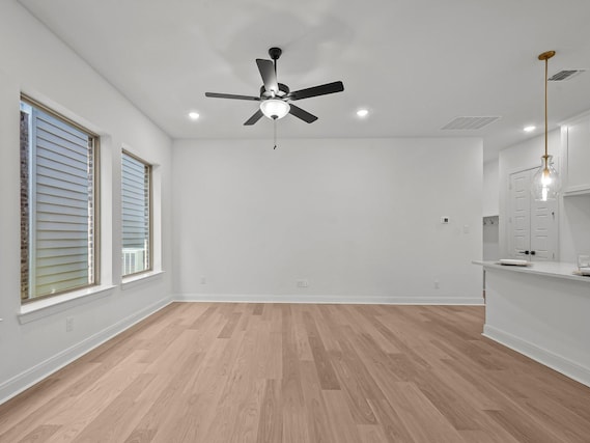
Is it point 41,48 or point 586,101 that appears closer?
point 41,48

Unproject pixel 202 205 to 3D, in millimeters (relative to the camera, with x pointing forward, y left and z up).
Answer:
(5098, 1591, 266)

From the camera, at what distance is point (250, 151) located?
16.8 ft

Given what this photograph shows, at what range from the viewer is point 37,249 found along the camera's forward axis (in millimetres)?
2444

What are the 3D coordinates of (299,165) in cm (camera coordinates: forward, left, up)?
(516, -6, 96)

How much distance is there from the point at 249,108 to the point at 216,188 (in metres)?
1.72

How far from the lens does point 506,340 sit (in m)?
3.21

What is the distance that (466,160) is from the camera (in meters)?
5.18

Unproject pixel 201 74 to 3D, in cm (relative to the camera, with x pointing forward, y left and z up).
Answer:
(300, 95, 149)

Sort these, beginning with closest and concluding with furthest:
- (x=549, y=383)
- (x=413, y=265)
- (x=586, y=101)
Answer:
1. (x=549, y=383)
2. (x=586, y=101)
3. (x=413, y=265)

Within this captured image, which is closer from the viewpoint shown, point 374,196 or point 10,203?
point 10,203

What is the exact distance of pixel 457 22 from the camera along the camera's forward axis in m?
2.35

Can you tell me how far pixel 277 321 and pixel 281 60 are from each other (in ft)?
9.95

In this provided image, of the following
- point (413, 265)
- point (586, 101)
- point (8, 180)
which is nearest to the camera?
point (8, 180)

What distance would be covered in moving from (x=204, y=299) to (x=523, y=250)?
559 centimetres

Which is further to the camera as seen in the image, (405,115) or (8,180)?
(405,115)

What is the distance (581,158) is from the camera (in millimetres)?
4272

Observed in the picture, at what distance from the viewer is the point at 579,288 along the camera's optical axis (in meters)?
2.49

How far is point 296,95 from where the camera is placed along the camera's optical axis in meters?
2.60

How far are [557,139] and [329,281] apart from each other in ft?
13.7

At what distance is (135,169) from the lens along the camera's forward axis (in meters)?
4.20

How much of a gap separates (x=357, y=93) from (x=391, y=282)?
3090mm

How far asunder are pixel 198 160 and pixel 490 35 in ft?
13.7
